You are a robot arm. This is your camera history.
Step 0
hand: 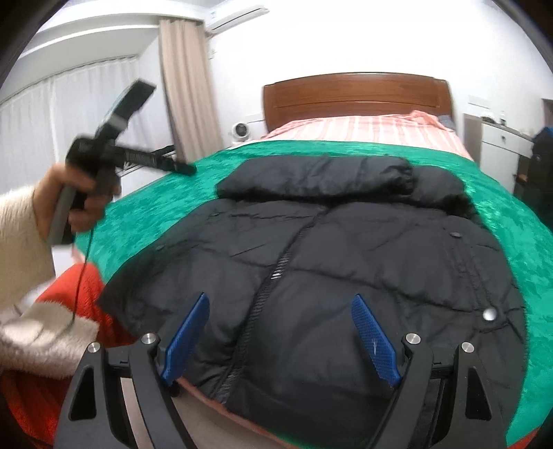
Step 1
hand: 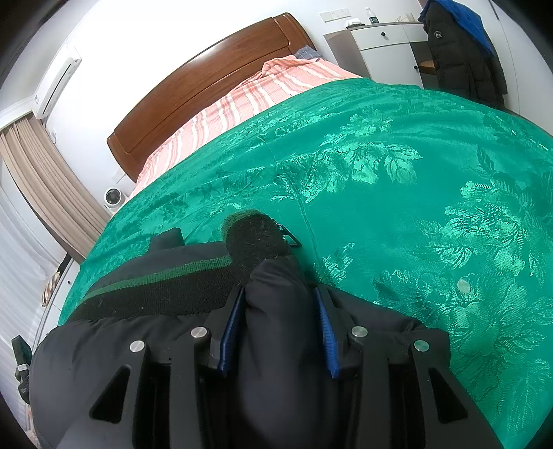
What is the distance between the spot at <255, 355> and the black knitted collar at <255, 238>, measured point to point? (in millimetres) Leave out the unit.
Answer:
71
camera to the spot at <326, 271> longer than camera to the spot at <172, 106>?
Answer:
no
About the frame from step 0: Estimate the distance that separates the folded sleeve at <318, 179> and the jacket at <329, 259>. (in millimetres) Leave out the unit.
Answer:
216
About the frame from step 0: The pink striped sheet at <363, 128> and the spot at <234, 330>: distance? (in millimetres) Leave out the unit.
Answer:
1644
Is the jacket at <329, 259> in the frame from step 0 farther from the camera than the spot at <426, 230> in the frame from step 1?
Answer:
yes
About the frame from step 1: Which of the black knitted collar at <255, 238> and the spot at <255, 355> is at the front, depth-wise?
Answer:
spot at <255, 355>
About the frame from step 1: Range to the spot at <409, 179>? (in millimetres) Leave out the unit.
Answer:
140
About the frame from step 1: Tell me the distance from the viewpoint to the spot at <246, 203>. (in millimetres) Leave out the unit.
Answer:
239
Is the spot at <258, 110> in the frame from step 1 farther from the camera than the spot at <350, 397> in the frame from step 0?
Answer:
yes
